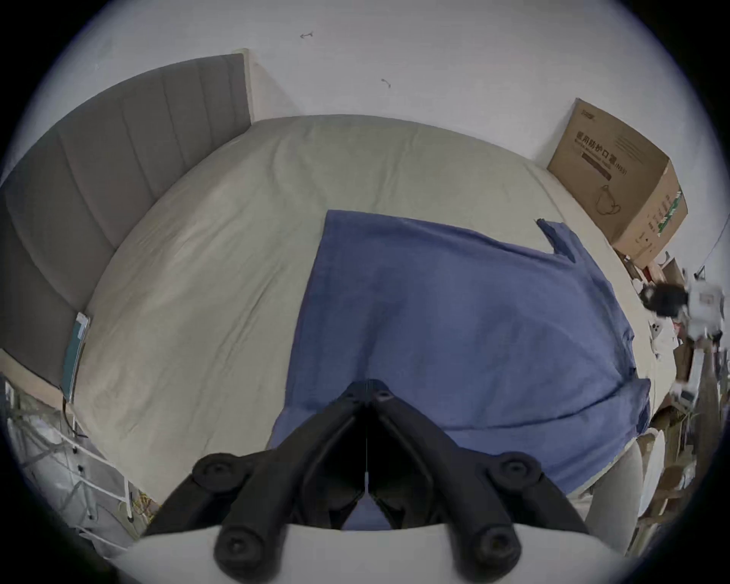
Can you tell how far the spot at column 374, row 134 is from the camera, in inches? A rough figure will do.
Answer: 22 inches.
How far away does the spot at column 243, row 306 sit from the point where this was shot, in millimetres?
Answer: 213 millimetres.
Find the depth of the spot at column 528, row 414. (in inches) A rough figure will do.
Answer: 7 inches.
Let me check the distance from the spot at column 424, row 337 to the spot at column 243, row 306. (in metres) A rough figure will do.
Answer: 0.20 metres.
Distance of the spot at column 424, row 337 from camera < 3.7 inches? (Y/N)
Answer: N.
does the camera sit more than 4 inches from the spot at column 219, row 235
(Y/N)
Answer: Y.
